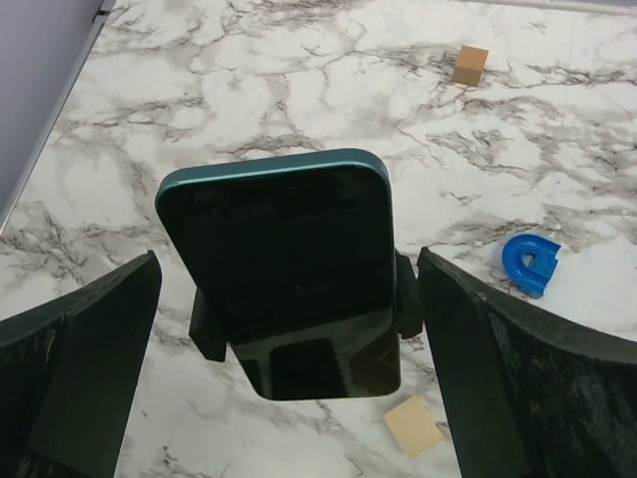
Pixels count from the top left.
What's the phone located at (283, 239)'s width? No need to be exact.
Answer:
66 mm
Report the depth value at the phone located at (283, 239). No need to be exact.
Answer:
136 mm
